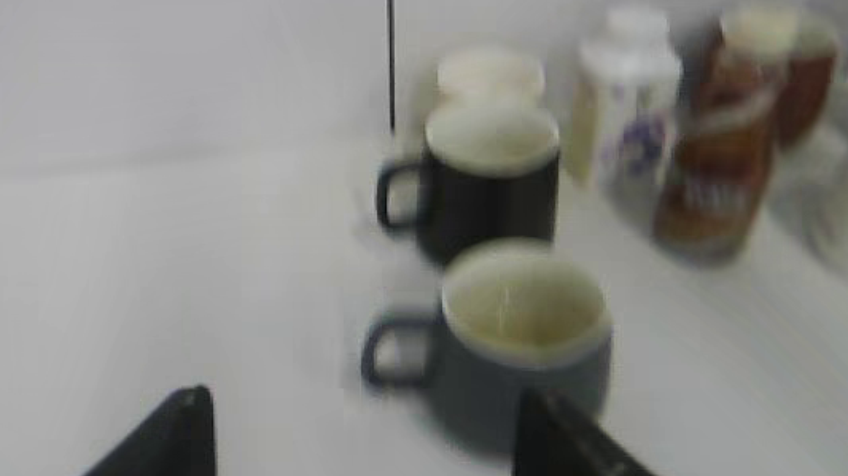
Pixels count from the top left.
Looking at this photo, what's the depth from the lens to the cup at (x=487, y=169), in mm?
448 mm.

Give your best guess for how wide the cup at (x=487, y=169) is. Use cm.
11.0 cm.

